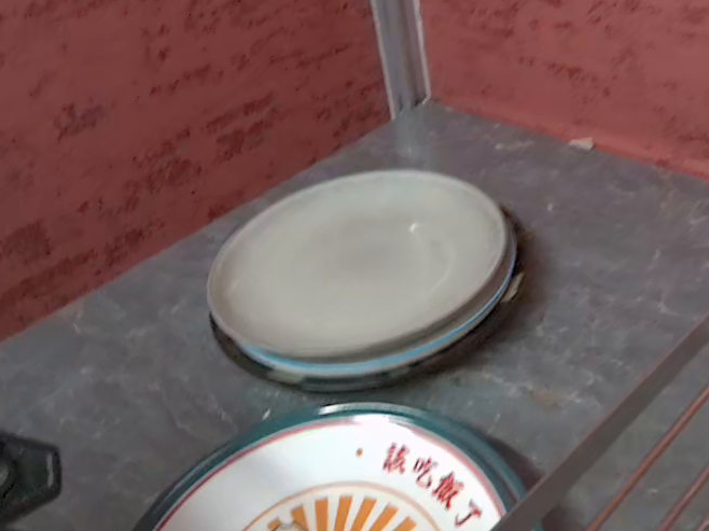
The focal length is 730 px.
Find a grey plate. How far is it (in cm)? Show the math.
Pixel: (360, 265)
Edges: (212, 312), (505, 222)
Apparent span = sqrt((505 - 212)^2 + (312 - 222)^2) = 307 px
True span ≈ 20.4 cm
Depth = focal length * true span / apparent span = 730 * 20.4 / 307 = 48.5 cm
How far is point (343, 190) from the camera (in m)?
0.58
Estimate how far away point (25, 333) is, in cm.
56.1
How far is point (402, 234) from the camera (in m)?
0.54
